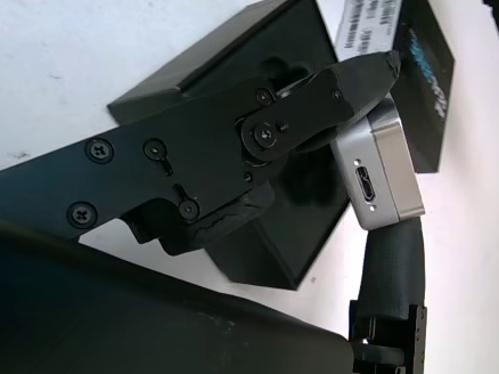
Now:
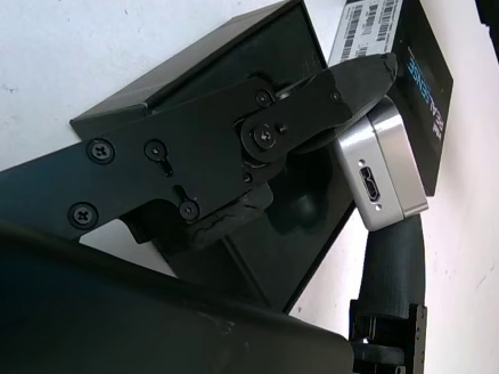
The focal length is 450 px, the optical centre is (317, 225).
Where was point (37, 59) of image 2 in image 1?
[77, 50]
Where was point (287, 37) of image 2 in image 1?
[299, 24]
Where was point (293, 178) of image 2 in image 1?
[307, 154]
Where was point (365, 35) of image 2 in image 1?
[369, 19]
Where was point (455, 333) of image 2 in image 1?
[461, 308]
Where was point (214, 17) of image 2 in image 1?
[229, 6]
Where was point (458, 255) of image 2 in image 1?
[463, 233]
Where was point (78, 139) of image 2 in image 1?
[114, 122]
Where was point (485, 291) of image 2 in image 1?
[491, 268]
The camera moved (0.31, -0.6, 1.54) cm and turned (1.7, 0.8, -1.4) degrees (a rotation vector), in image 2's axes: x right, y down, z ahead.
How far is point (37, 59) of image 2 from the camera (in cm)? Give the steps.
Match in image 1: (77, 50)
Lens distortion: small
Corrected for the turn = (77, 50) rotated by (-1.7, -0.8, 1.4) degrees = (76, 58)
Parallax in x = 76 - 37 = 39 px
Pixels from centre = 76 - 317 = -241 px
Depth = (focal length × move right - pixels from centre × move ahead) / parallax = (450 × 0.31 - (-241) × 1.54) / 39 = (139.5 - (-371.14)) / 39 = 510.64 / 39 = 13.1 cm
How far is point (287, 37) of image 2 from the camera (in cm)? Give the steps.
Match in image 1: (299, 24)
Lens distortion: small
Corrected for the turn = (299, 24) rotated by (-1.7, -0.8, 1.4) degrees = (298, 39)
Parallax in x = 298 - 287 = 11 px
Pixels from centre = 298 - 317 = -19 px
Depth = (focal length × move right - pixels from centre × move ahead) / parallax = (450 × 0.31 - (-19) × 1.54) / 11 = (139.5 - (-29.26)) / 11 = 168.76 / 11 = 15.3 cm
